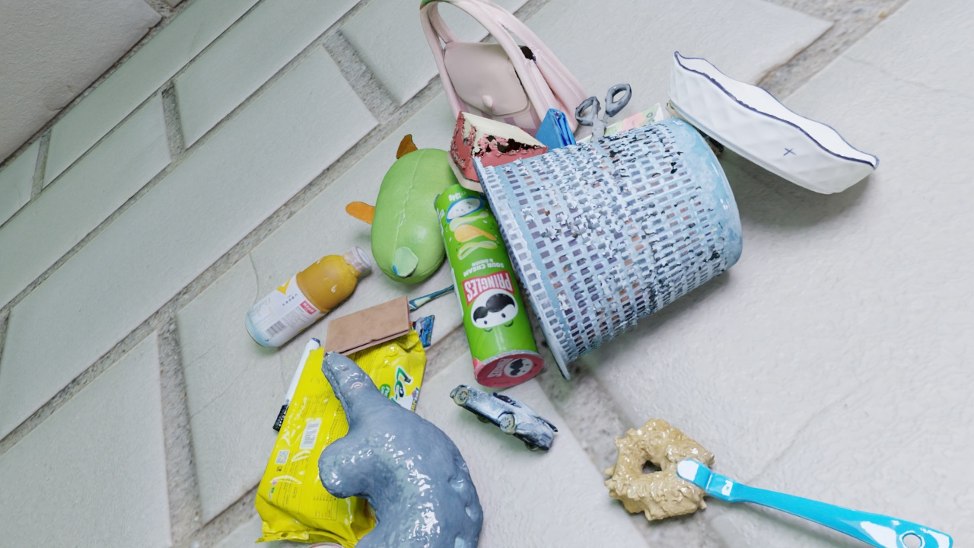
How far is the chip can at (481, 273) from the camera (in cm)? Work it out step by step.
Opposite edges: (451, 186), (514, 385)
True span across the line of sight: about 22.9 cm
Span in pixels = sqrt((514 - 451)^2 + (385 - 186)^2) = 209 px
Focal length: about 700 px
Depth = focal length * true span / span in pixels = 700 * 22.9 / 209 = 76.7 cm
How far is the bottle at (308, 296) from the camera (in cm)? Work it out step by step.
Opposite edges: (251, 336), (366, 253)
True span across the line of sight: about 19.5 cm
Span in pixels = sqrt((366 - 251)^2 + (336 - 253)^2) = 142 px
Depth = focal length * true span / span in pixels = 700 * 19.5 / 142 = 96.1 cm
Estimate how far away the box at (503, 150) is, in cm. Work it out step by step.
Opposite edges: (454, 125), (547, 151)
True span across the line of sight: about 11.1 cm
Span in pixels = sqrt((547 - 454)^2 + (151 - 125)^2) = 97 px
Depth = focal length * true span / span in pixels = 700 * 11.1 / 97 = 80.1 cm
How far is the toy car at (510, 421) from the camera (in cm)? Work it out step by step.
Opposite edges: (457, 386), (552, 442)
True span across the line of sight: about 10.9 cm
Span in pixels = sqrt((552 - 457)^2 + (442 - 386)^2) = 110 px
Depth = focal length * true span / span in pixels = 700 * 10.9 / 110 = 69.4 cm
